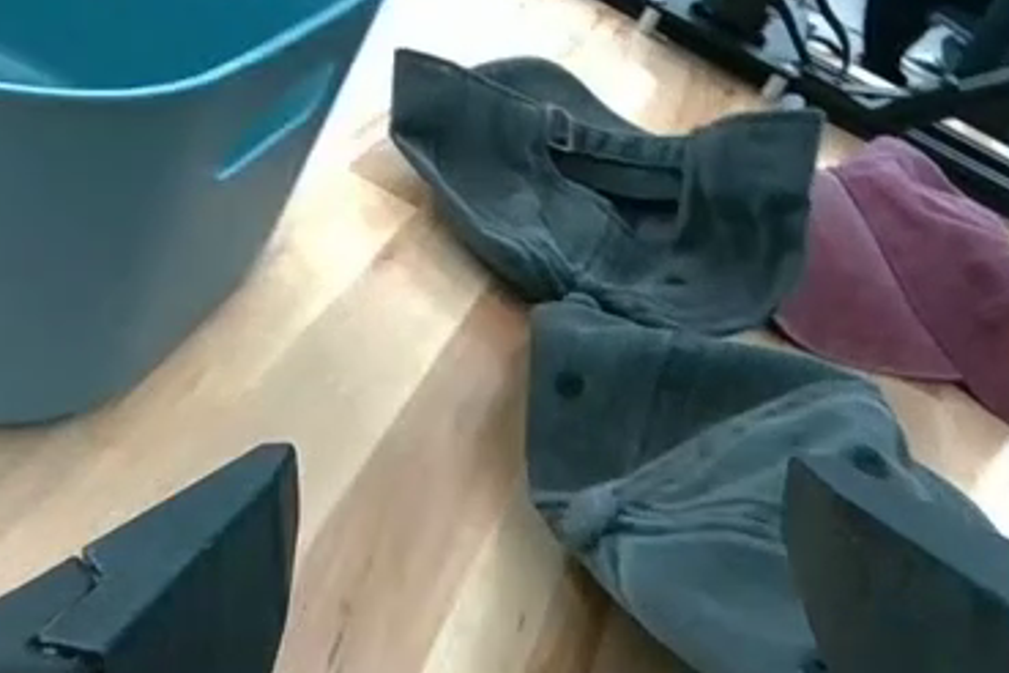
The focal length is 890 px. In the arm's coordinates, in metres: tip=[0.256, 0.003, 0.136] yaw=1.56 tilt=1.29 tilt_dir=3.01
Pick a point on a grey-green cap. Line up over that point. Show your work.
Grey-green cap: at (728, 474)
Spot straight below the gripper: below the picture
Offset right in the picture ≈ 0.077 m
Offset up in the picture ≈ 0.082 m
Picture right, in the arm's axes = (cos(yaw), sin(yaw)) = (cos(1.56), sin(1.56)) = (0.011, 1.000)
Picture up, in the arm's axes = (-sin(yaw), cos(yaw)) = (-1.000, 0.011)
Move = offset right × picture right + offset up × picture up = 0.077 × (0.011, 1.000) + 0.082 × (-1.000, 0.011) = (-0.081, 0.078) m
Target = tip + move = (0.256, 0.003) + (-0.081, 0.078) = (0.175, 0.081) m
Distance to move = √((-0.081)² + 0.078²) = 0.112 m
Lined up already (within 0.02 m)? 0.112 ≥ 0.02, so no
